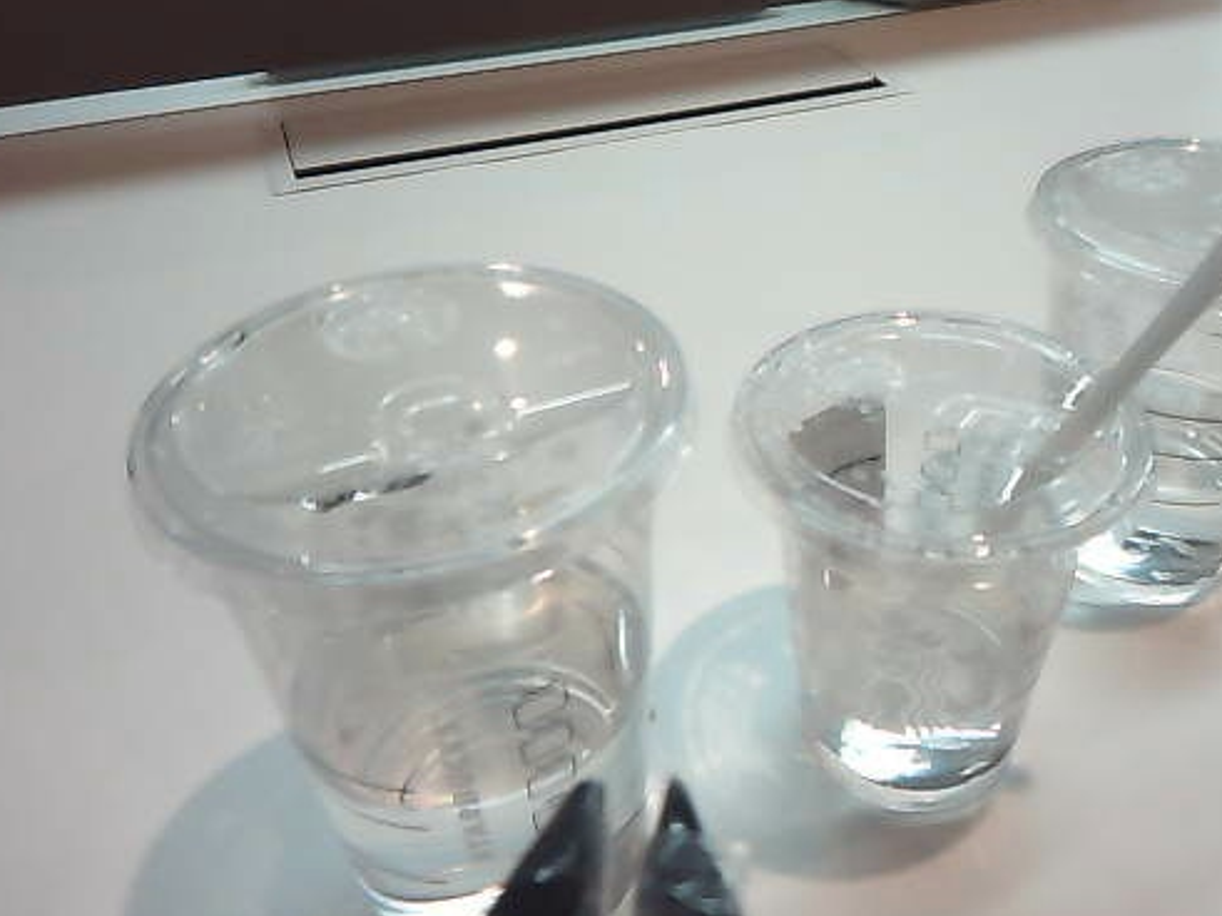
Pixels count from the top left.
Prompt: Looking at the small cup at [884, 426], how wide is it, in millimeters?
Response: 79 mm

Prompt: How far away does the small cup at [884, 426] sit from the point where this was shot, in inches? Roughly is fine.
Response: The small cup at [884, 426] sits about 10 in away.

